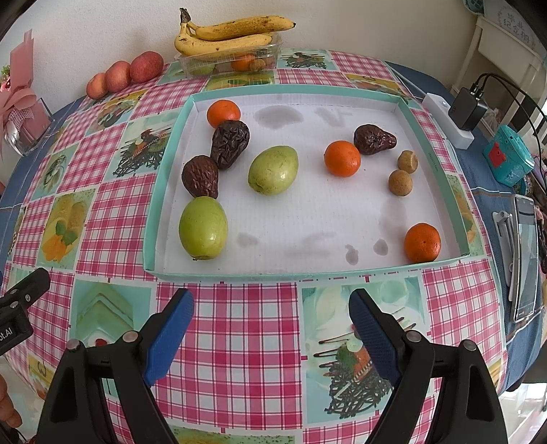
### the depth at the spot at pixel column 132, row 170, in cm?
The spot at pixel column 132, row 170 sits about 23.7 cm away.

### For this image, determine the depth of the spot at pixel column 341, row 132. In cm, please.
About 24.6 cm.

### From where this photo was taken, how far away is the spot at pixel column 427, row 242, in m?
0.156 m, roughly.

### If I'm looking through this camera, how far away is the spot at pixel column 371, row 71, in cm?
The camera is 35.3 cm from the spot at pixel column 371, row 71.

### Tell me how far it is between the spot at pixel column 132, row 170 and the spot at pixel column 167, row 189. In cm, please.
roughly 9.1 cm

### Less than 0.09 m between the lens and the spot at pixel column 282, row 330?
No

